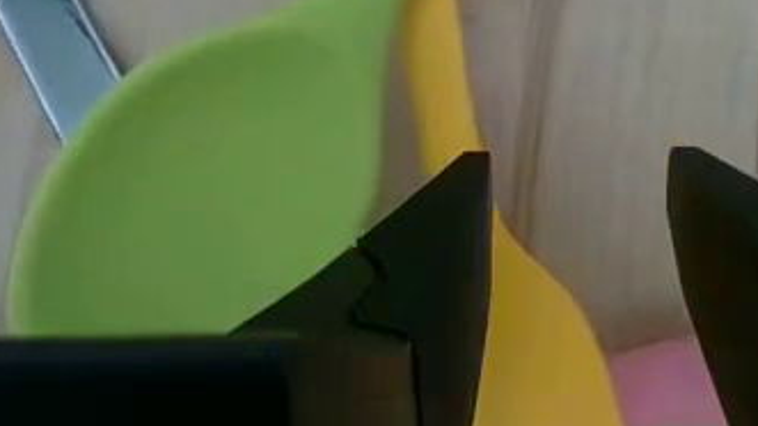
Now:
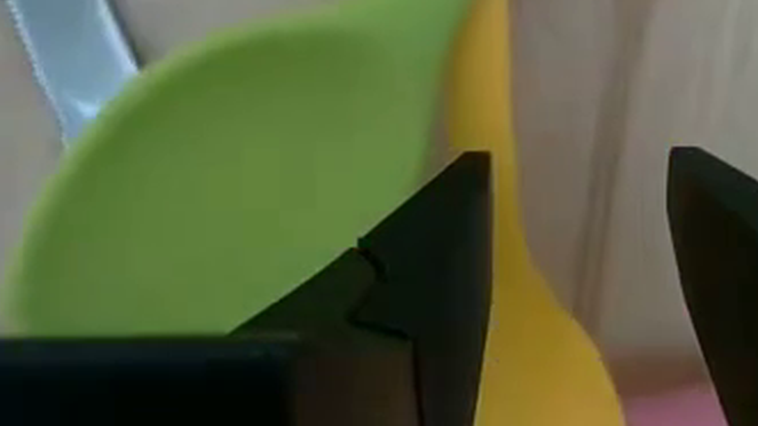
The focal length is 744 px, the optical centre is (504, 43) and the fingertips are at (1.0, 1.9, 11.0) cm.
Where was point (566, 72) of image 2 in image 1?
[491, 60]
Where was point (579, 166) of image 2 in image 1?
[508, 141]
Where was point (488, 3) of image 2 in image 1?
out of view
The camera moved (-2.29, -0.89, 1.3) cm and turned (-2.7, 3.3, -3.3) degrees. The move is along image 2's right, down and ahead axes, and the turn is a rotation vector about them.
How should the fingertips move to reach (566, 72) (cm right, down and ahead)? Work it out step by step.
Match in image 1: (491, 60)
Lens distortion: small
With the camera's turn undone = (491, 60) rotated by (2.7, -3.3, 3.3) degrees = (448, 23)
Shift in x = 448 − 566 = -118 px
Pixels from centre = 448 − 504 = -56 px
Depth = (focal length × move right − pixels from centre × move ahead) / shift = (744 × (-2.29) − (-56) × 1.3) / (-118) = (-1703.76 − (-72.8)) / (-118) = -1630.96 / (-118) = 13.8 cm
Right of the camera = (x − centre x) × depth / focal length = (566 − 504) × 13.8 / 744 = 1.2 cm
Down from the camera = (y − centre y) × depth / focal length = (72 − 43) × 13.8 / 744 = 0.5 cm
Offset = (right, down, depth) − fingertips = (1.2, 0.5, 13.8) − (1.0, 1.9, 11.0) = (0.2, -1.4, 2.8) cm
Between the fingers? no
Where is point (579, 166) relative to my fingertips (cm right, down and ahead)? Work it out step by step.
Match in image 1: (508, 141)
Lens distortion: small
With the camera's turn undone = (508, 141) rotated by (2.7, -3.3, 3.3) degrees = (461, 104)
Shift in x = 461 − 579 = -118 px
Pixels from centre = 461 − 504 = -43 px
Depth = (focal length × move right − pixels from centre × move ahead) / shift = (744 × (-2.29) − (-43) × 1.3) / (-118) = (-1703.76 − (-55.9)) / (-118) = -1647.86 / (-118) = 14.0 cm
Right of the camera = (x − centre x) × depth / focal length = (579 − 504) × 14.0 / 744 = 1.4 cm
Down from the camera = (y − centre y) × depth / focal length = (166 − 43) × 14.0 / 744 = 2.3 cm
Offset = (right, down, depth) − fingertips = (1.4, 2.3, 14.0) − (1.0, 1.9, 11.0) = (0.4, 0.4, 3.0) cm
Between the fingers? no
